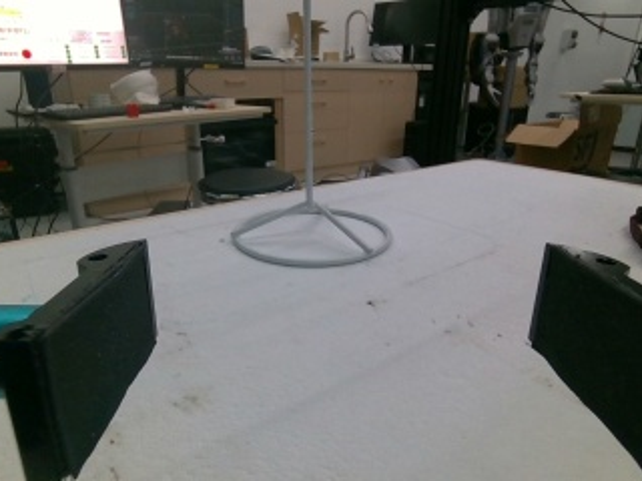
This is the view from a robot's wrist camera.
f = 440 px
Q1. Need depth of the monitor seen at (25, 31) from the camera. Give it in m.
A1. 1.37 m.

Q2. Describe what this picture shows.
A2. A robot gripper's two black fingers reach over a white tabletop holding a thin grey metal stand, with desks, monitors and wooden cabinets in the room behind.

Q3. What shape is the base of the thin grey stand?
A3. The base of the stand is a round ring.

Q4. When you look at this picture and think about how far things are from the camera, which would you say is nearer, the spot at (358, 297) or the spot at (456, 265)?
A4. The spot at (358, 297).

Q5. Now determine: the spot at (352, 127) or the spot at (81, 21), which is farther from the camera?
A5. The spot at (352, 127).

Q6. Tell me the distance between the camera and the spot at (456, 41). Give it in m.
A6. 1.44 m.

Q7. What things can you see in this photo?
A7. I can see a white table, a grey metal stand, two black gripper fingers, monitors, a desk, a black stool, wooden cabinets, a faucet and a cardboard box.

